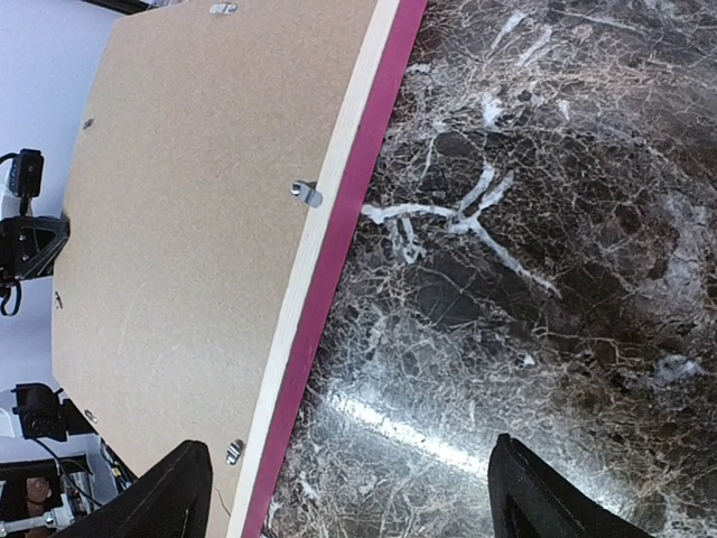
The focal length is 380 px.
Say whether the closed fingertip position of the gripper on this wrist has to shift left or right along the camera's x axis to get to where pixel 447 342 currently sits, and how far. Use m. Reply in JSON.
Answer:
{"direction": "right", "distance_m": 0.040}

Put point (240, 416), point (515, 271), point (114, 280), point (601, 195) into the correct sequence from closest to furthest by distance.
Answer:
point (601, 195) < point (515, 271) < point (240, 416) < point (114, 280)

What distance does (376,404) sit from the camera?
0.559 ft

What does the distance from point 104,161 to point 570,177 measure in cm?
33.1

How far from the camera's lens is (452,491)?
14.1 centimetres

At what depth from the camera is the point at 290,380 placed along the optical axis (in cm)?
18.3

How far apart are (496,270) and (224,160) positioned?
0.15 metres

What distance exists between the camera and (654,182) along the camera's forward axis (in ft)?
0.32

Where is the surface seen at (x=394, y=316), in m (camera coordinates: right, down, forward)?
(0.020, 0.021, 0.167)

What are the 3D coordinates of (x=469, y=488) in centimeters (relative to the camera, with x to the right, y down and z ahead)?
(5.0, 9.1, 13.7)

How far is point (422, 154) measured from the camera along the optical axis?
0.530ft

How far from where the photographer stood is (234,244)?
0.19 metres

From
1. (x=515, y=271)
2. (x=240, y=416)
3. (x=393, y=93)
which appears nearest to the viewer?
(x=515, y=271)

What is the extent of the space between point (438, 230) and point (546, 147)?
0.06m

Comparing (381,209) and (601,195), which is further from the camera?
(381,209)

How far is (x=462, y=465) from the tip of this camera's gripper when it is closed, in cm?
7.2

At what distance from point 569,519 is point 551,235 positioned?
97 mm

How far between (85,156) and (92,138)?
1.9 cm

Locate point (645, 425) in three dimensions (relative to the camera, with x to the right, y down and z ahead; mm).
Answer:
(101, 53, 96)

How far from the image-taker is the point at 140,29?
10.27 inches

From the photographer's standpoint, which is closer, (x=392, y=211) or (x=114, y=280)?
(x=392, y=211)

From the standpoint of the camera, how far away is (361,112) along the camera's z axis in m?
0.16

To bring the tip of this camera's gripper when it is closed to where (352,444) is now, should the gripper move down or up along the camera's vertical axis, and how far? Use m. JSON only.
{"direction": "down", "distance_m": 0.035}

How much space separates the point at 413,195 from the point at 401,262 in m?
0.03

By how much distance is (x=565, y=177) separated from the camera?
0.12 meters

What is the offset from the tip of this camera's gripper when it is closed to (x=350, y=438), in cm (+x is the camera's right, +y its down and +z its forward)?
(0.0, 3.2, 8.6)

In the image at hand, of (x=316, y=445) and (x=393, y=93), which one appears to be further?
(x=316, y=445)
